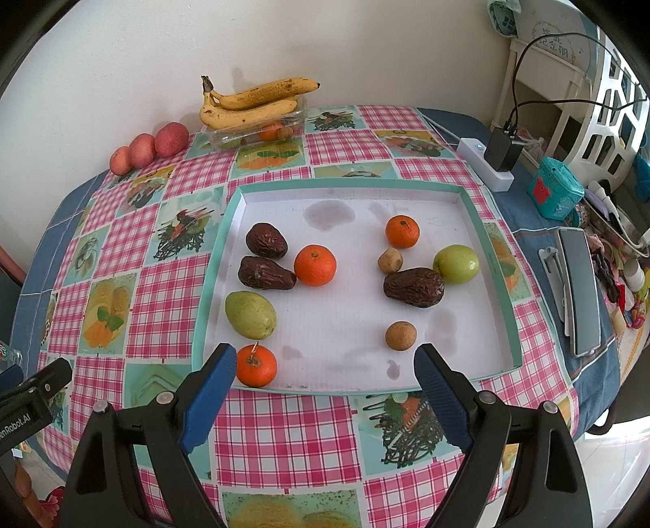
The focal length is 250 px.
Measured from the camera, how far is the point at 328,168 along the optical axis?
331mm

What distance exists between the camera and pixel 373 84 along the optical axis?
422 mm

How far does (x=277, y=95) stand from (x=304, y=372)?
17.03 inches

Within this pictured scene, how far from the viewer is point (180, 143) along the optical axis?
404 mm

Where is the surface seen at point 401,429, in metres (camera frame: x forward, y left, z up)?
(0.176, -0.066, -0.127)

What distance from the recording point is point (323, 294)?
0.241 meters

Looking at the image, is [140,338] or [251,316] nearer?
[251,316]

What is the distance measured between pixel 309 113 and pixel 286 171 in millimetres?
232

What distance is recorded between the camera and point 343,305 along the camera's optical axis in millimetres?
235

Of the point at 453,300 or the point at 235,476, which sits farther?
the point at 453,300

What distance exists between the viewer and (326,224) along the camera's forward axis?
28.5 centimetres

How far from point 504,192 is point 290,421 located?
1.432 ft

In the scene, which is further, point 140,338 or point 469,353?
point 140,338

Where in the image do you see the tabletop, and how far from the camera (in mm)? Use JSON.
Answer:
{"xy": [284, 430], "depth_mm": 181}

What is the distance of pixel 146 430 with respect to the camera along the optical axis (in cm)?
5.0

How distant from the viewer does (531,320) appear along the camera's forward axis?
0.697 feet

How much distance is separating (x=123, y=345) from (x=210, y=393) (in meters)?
0.248

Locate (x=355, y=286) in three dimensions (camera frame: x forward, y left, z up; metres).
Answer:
(0.244, -0.031, -0.007)
